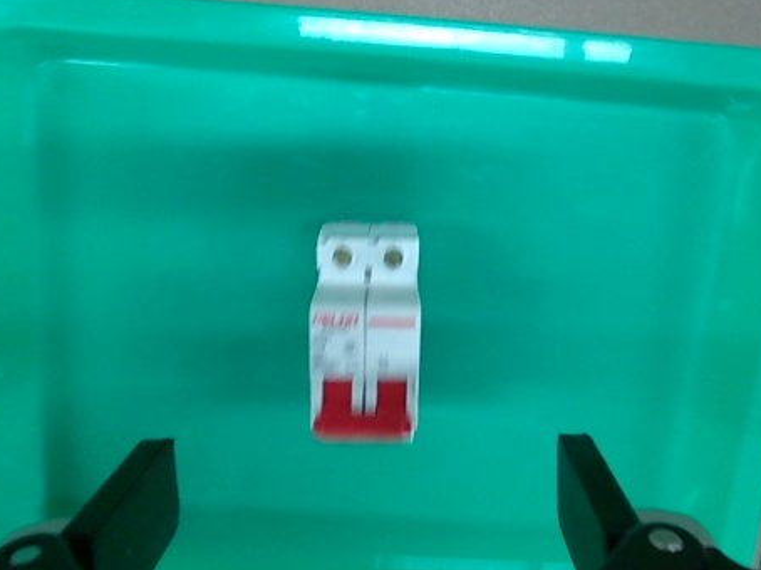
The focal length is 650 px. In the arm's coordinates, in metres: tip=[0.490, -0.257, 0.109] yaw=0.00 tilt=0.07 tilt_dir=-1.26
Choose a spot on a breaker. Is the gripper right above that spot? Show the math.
Breaker: at (366, 332)
Spot straight below the gripper: (371, 370)
Error right in the picture ≈ -0.001 m
Error up in the picture ≈ 0.012 m
Picture right, in the arm's axes = (cos(yaw), sin(yaw)) = (cos(0.00), sin(0.00)) = (1.000, 0.000)
Picture up, in the arm's axes = (-sin(yaw), cos(yaw)) = (0.000, 1.000)
Move = error right · picture right + error up · picture up = -0.001 · (1.000, 0.000) + 0.012 · (0.000, 1.000) = (-0.001, 0.012) m
Goal = tip + move = (0.490, -0.257) + (-0.001, 0.012) = (0.489, -0.245) m
Length of the move = √((-0.001)² + 0.012²) = 0.012 m
Lined up (within 0.02 m)? 0.012 < 0.02, so yes
